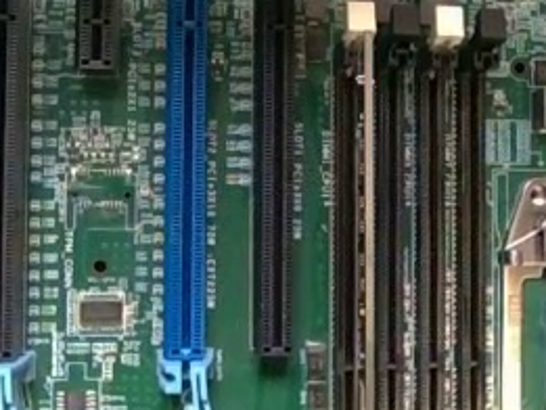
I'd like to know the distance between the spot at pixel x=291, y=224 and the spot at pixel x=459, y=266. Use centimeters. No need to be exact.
4 cm.

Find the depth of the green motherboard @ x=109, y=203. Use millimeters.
194 mm.

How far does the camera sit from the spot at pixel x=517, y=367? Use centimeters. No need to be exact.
20 cm.

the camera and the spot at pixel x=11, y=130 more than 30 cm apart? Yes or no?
No.

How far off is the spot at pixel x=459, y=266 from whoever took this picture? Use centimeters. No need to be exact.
20 cm.

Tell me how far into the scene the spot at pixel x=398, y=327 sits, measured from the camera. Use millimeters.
199 mm.

